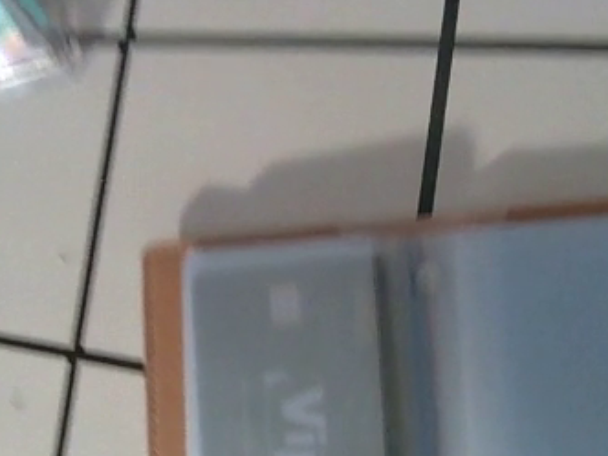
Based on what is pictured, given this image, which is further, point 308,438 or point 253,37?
point 253,37

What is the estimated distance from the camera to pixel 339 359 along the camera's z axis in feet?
0.610

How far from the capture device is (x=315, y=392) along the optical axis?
0.186 metres

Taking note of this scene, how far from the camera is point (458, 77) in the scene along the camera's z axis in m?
0.198

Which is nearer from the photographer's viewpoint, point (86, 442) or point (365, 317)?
point (365, 317)

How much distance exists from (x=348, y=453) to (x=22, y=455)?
10.6cm

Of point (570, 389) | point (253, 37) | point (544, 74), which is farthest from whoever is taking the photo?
point (253, 37)

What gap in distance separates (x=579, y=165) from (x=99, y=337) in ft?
0.470

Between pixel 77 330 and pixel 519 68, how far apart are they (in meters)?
0.148

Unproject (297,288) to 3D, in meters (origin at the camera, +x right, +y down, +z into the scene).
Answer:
(-0.002, 0.016, 0.192)

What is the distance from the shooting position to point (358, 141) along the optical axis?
0.203 m

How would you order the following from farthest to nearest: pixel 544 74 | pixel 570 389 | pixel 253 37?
pixel 253 37
pixel 544 74
pixel 570 389

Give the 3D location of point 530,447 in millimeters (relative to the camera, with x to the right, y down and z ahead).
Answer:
(53, 52, 171)

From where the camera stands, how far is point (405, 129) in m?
0.200

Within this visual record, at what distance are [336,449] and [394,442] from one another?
1.5 cm

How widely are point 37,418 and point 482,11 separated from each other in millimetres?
176

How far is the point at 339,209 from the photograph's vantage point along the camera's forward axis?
20.2cm

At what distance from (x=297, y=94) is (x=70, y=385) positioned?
111mm

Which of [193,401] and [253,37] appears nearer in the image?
[193,401]

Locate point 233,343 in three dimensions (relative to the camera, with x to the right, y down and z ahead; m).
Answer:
(-0.019, 0.031, 0.195)

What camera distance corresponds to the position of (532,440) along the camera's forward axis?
0.171m

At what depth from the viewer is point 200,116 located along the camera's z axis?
0.218 metres

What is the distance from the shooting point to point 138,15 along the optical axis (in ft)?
0.753
